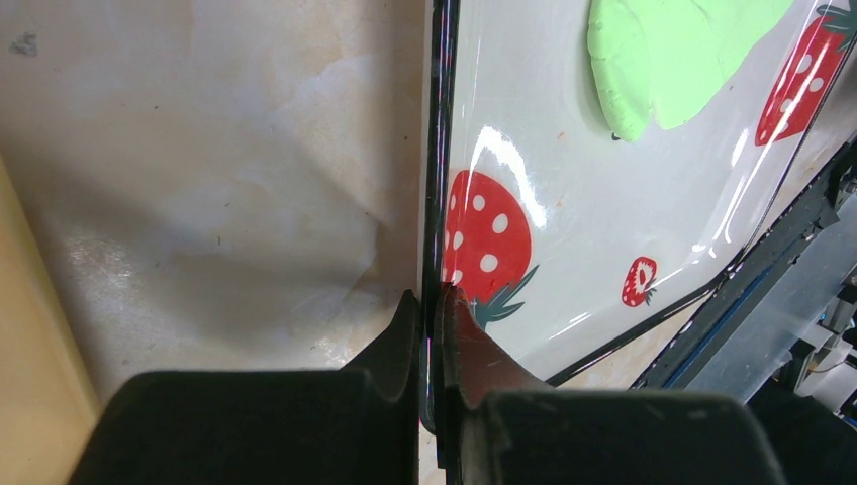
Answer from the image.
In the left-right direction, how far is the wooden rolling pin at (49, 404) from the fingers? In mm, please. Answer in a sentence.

Lining my fingers up with the wooden rolling pin at (49, 404) takes a sideways move of 89 millimeters to the left.

